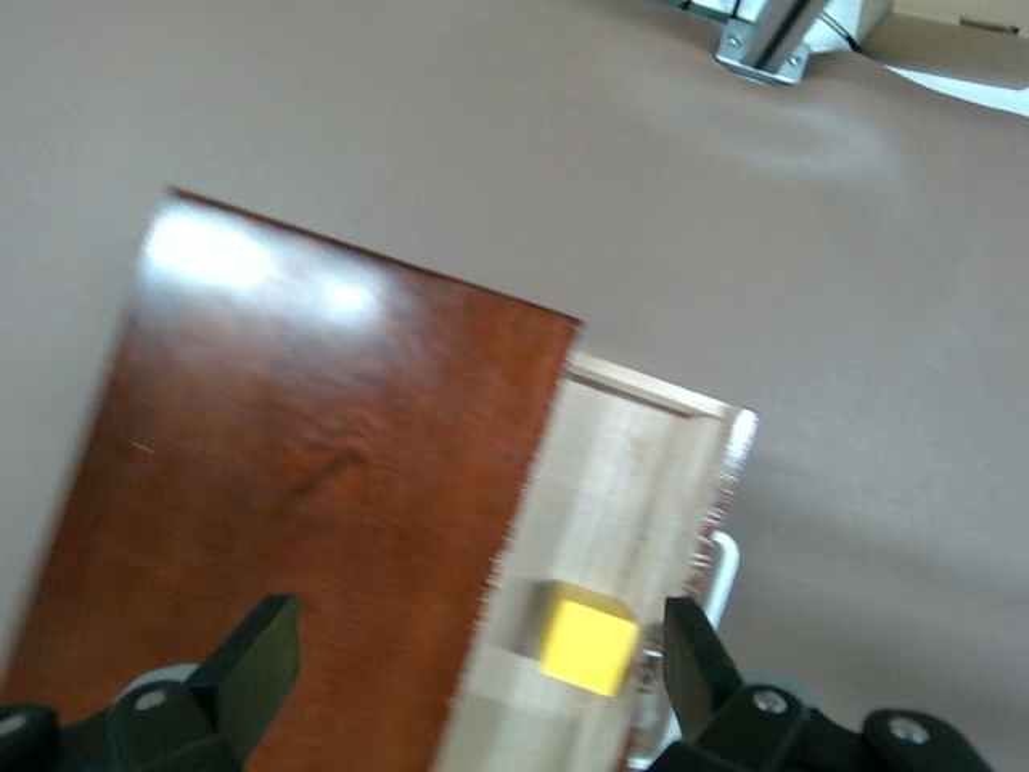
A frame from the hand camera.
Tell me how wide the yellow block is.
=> 5.8 cm
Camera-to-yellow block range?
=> 40.0 cm
